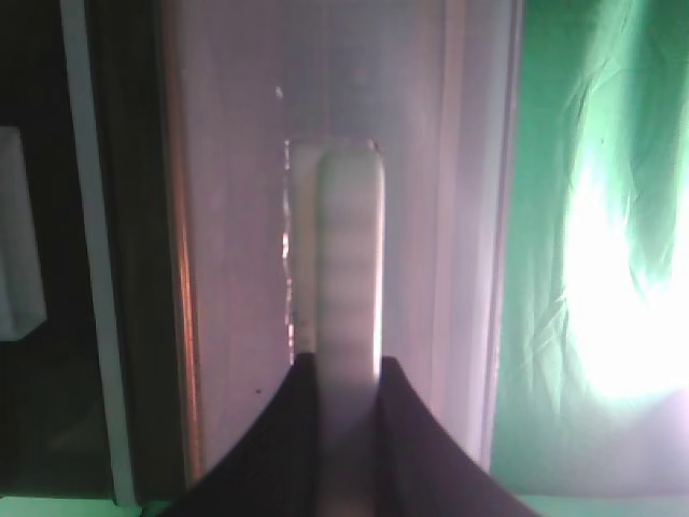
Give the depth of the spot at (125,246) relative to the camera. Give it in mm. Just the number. 284
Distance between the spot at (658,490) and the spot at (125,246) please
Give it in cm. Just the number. 62.5
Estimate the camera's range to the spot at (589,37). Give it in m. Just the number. 0.474
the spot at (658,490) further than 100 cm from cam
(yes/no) no
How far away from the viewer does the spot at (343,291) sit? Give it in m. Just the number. 0.097
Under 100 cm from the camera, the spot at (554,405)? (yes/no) yes
